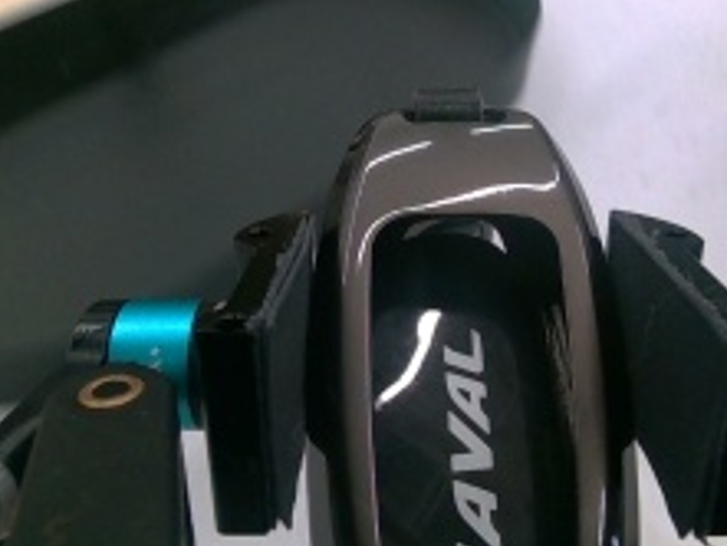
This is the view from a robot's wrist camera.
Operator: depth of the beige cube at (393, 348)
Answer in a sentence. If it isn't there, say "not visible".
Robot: not visible
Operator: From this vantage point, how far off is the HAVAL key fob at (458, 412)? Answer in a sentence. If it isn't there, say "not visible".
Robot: I'd say 9.2 cm.
